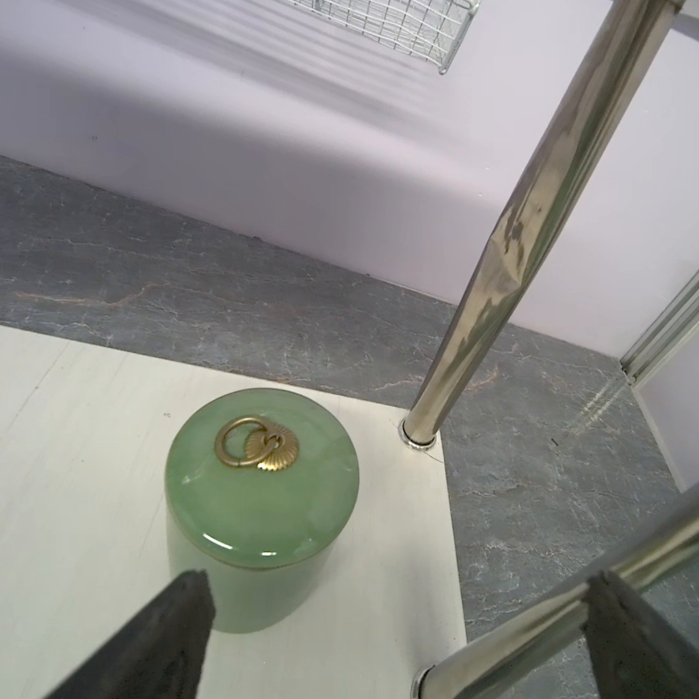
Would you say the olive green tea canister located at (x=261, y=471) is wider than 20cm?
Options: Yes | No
No
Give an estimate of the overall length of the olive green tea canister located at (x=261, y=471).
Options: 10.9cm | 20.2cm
10.9cm
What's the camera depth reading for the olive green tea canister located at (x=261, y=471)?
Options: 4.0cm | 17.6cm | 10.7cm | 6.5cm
17.6cm
